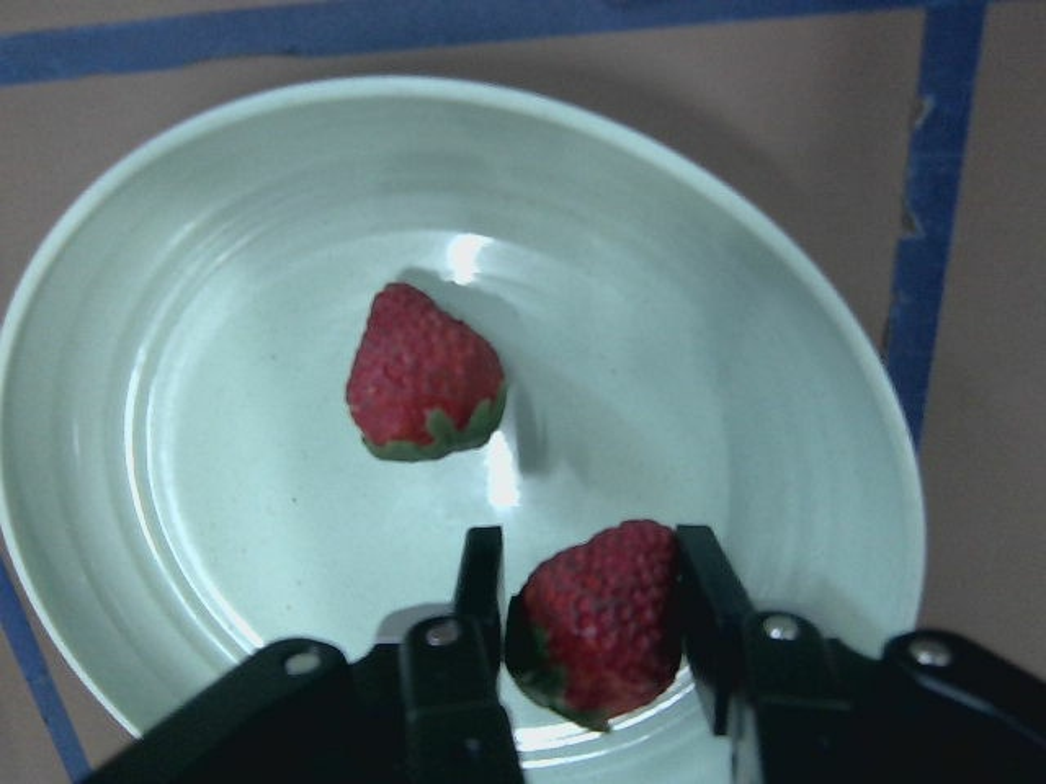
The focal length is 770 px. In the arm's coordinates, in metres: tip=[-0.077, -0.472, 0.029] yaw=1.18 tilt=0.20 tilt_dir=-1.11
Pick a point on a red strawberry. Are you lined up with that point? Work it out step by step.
Red strawberry: at (594, 636)
Where the gripper would land: (591, 574)
Gap right in the image ≈ 0.003 m
Gap up in the image ≈ 0.002 m
Image right, in the arm's axes = (cos(yaw), sin(yaw)) = (cos(1.18), sin(1.18)) = (0.381, 0.925)
Image up, in the arm's axes = (-sin(yaw), cos(yaw)) = (-0.925, 0.381)
Move = gap right × image right + gap up × image up = 0.003 × (0.381, 0.925) + 0.002 × (-0.925, 0.381) = (-0.001, 0.004) m
Goal = tip + move = (-0.077, -0.472) + (-0.001, 0.004) = (-0.078, -0.468) m
Distance to move = √((-0.001)² + 0.004²) = 0.004 m
Lined up (within 0.02 m)? 0.004 < 0.02, so yes
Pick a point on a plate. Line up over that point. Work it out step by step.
Plate: at (201, 513)
Where the gripper would land: (591, 574)
Gap right in the image ≈ -0.095 m
Gap up in the image ≈ 0.001 m
Image right, in the arm's axes = (cos(yaw), sin(yaw)) = (cos(1.18), sin(1.18)) = (0.381, 0.925)
Image up, in the arm's axes = (-sin(yaw), cos(yaw)) = (-0.925, 0.381)
Move = gap right × image right + gap up × image up = -0.095 × (0.381, 0.925) + 0.001 × (-0.925, 0.381) = (-0.037, -0.087) m
Goal = tip + move = (-0.077, -0.472) + (-0.037, -0.087) = (-0.114, -0.559) m
Distance to move = √((-0.037)² + (-0.087)²) = 0.095 m
Lined up before moving (within 0.02 m)? 0.095 ≥ 0.02, so no
